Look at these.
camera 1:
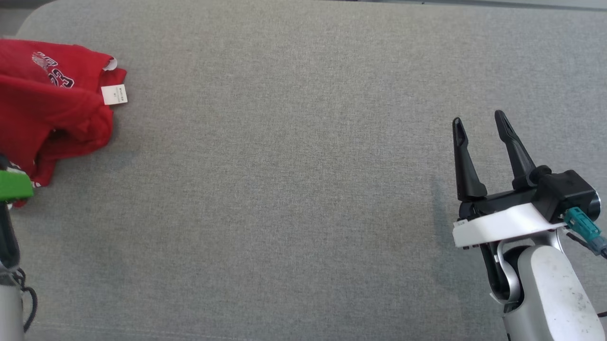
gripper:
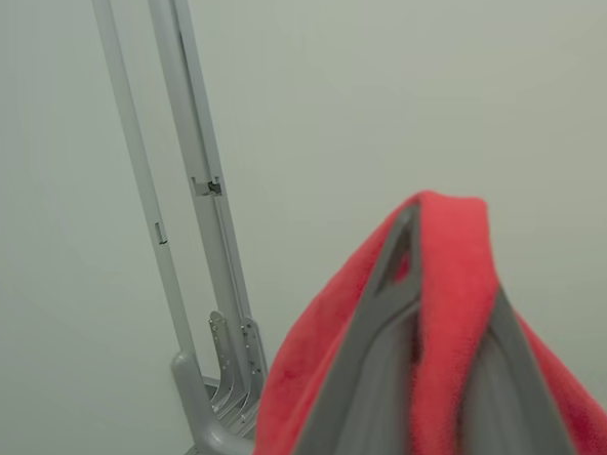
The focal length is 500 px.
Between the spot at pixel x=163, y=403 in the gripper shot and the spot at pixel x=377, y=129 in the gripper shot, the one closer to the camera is the spot at pixel x=377, y=129 in the gripper shot.
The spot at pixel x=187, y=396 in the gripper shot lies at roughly 0.89 meters from the camera.
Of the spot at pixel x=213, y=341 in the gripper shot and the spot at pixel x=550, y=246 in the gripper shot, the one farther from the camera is the spot at pixel x=213, y=341 in the gripper shot.
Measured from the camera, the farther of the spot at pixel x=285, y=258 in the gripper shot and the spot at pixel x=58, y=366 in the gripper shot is the spot at pixel x=285, y=258 in the gripper shot.
